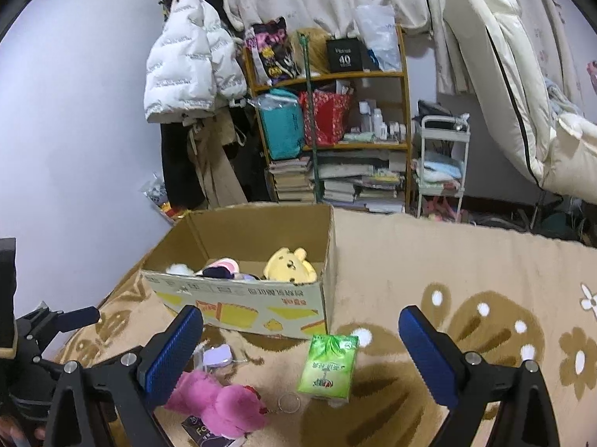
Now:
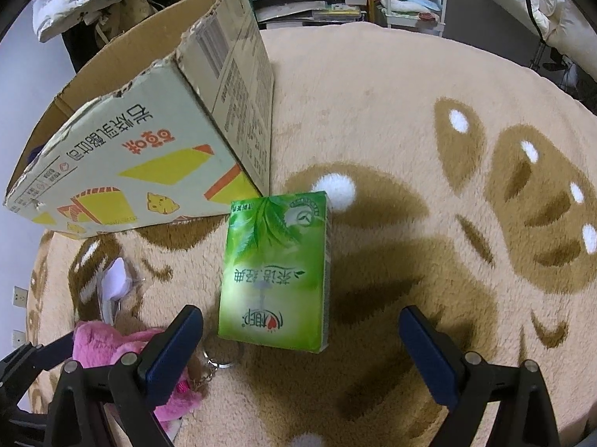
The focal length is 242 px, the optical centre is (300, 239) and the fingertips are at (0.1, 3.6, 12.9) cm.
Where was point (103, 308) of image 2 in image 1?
[197, 368]
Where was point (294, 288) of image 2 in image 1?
[340, 372]
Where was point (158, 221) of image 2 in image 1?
[261, 332]
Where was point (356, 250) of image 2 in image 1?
[367, 364]
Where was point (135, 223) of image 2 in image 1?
[243, 329]
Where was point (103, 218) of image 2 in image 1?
[225, 319]
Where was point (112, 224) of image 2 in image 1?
[226, 323]
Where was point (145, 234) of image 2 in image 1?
[245, 336]
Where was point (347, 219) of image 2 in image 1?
[365, 350]
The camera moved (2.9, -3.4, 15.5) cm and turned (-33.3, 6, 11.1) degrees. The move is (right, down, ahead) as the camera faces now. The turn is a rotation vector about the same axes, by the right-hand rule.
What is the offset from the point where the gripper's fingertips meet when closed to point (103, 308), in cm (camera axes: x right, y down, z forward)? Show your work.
Match in image 1: (197, 368)
Lens distortion: too large to triangulate
Depth ≈ 15.8 cm
Right of the camera ≈ -17.9 cm
Down from the camera ≈ 6.3 cm
From the fingertips = (right, down, depth) - fingertips = (-17.9, 6.3, 15.8) - (0.1, 3.6, 12.9) = (-18.0, 2.7, 2.9) cm
Between the fingers? no
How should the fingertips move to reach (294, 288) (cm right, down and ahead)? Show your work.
Match in image 1: (340, 372)
Lens distortion: too large to triangulate
Depth ≈ 10.3 cm
Right of the camera = (x - centre x) × depth / focal length = (294 - 300) × 10.3 / 242 = -0.3 cm
Down from the camera = (y - centre y) × depth / focal length = (288 - 239) × 10.3 / 242 = 2.1 cm
From the fingertips = (right, down, depth) - fingertips = (-0.3, 2.1, 10.3) - (0.1, 3.6, 12.9) = (-0.4, -1.5, -2.6) cm
Between the fingers? no
